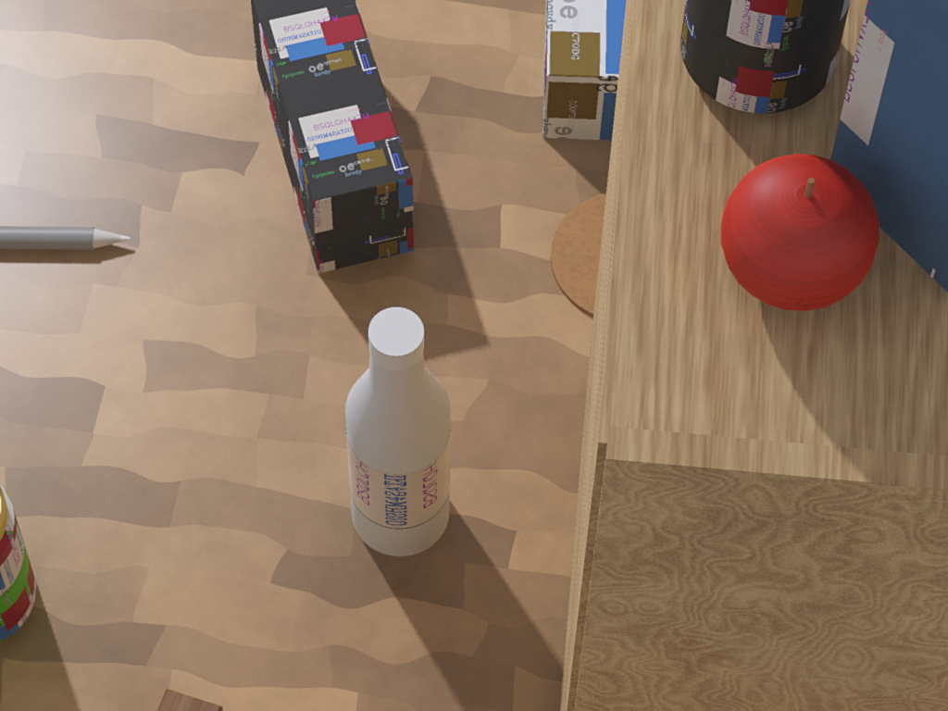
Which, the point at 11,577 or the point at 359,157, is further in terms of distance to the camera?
the point at 359,157

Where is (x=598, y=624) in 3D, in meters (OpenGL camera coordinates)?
(0.054, -0.116, -1.210)

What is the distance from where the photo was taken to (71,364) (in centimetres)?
176.6

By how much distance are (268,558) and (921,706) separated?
0.553m

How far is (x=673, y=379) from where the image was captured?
3.559ft

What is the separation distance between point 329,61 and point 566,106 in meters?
0.160

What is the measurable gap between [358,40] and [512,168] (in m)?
0.139

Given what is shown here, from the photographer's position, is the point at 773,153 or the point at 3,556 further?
the point at 3,556

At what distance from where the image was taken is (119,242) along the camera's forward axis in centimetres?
180.0

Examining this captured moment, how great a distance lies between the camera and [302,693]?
1663mm

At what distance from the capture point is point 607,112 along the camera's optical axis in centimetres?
182.0

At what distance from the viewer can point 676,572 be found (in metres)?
1.155

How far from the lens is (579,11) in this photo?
5.930ft

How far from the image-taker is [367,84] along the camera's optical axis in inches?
69.34

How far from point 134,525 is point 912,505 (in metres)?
0.740

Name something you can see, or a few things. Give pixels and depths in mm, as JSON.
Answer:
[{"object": "bottle", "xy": [398, 441], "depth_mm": 1576}]

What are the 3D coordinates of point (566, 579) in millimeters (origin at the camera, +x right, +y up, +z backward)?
(56, -136, -1701)

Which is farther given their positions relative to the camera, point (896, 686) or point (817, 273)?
point (896, 686)
